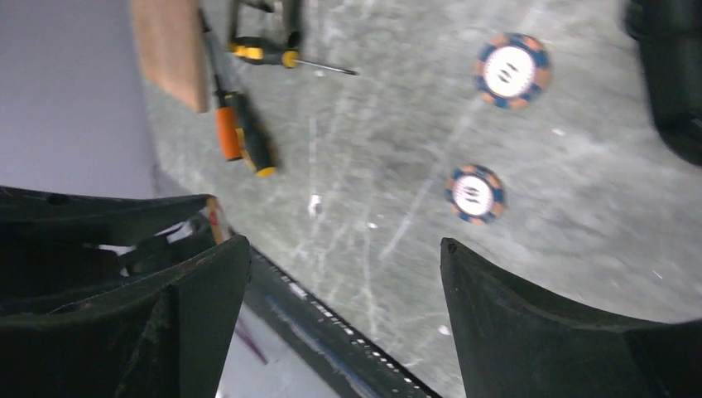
Question: How far would I have to move to get from the surface at (105, 32) to the surface at (488, 150) in a straight line? Roughly is fine. Answer in a sentence.
Answer: As the crow flies, the surface at (105, 32) to the surface at (488, 150) is 70 centimetres.

Question: Work out how far the surface at (401, 168) is from the camera's viewpoint. Roughly is fine. Answer in a sentence.
Answer: Relative to the camera, the surface at (401, 168) sits at a depth of 28 centimetres.

Question: Say the depth of the surface at (160, 38). Roughly is fine. Answer in a sentence.
Answer: The camera is separated from the surface at (160, 38) by 52 centimetres.

Question: What's the straight distance from the surface at (493, 57) over to the surface at (401, 168)? Roughly is fine. Reply in plain English.
Answer: Straight-line distance, the surface at (493, 57) to the surface at (401, 168): 10 centimetres.

Question: Report the depth value at the surface at (534, 31). Roughly is fine. Answer in a sentence.
Answer: The z-distance from the camera to the surface at (534, 31) is 19 centimetres.

Question: What is the direct line distance between the surface at (471, 102) and the surface at (160, 38)? Roughly is fine. Reply in plain English.
Answer: Straight-line distance, the surface at (471, 102) to the surface at (160, 38): 49 centimetres.

Question: Which of the surface at (105, 32) and the surface at (471, 102) is at the front, depth-wise? Answer in a sentence.
Answer: Of the surface at (105, 32) and the surface at (471, 102), the camera is closer to the surface at (471, 102).

